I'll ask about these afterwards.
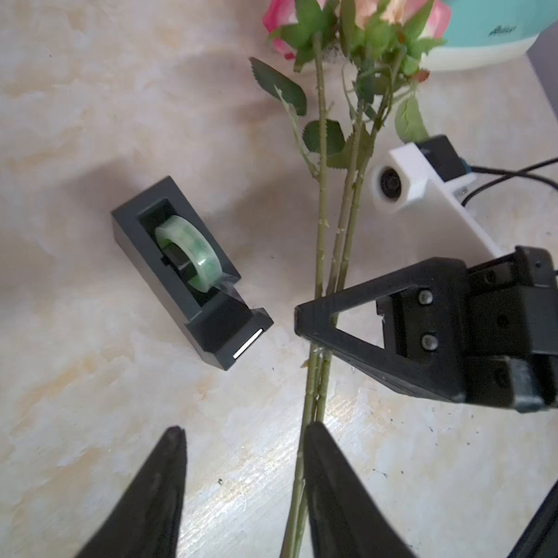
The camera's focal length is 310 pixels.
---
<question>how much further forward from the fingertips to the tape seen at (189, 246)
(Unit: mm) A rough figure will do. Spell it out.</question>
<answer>One hundred six millimetres</answer>
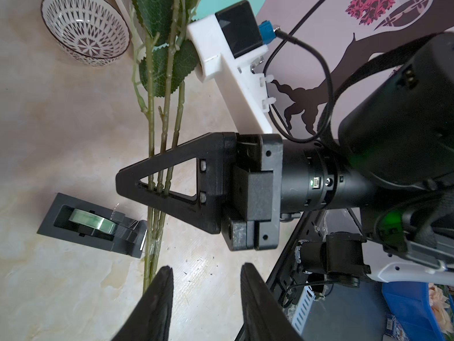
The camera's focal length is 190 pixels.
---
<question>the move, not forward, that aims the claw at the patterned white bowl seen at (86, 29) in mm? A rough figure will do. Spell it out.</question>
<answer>Left by one hundred ninety-eight millimetres / up by one hundred thirty-four millimetres</answer>
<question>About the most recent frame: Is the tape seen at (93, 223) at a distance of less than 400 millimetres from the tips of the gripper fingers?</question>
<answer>Yes</answer>
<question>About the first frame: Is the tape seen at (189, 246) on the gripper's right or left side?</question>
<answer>Left</answer>
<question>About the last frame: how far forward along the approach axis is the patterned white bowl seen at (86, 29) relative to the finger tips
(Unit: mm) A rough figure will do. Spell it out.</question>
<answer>Three hundred twenty-five millimetres</answer>
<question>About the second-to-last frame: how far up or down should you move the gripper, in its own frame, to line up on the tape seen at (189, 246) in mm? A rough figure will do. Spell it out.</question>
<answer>Up by sixteen millimetres</answer>
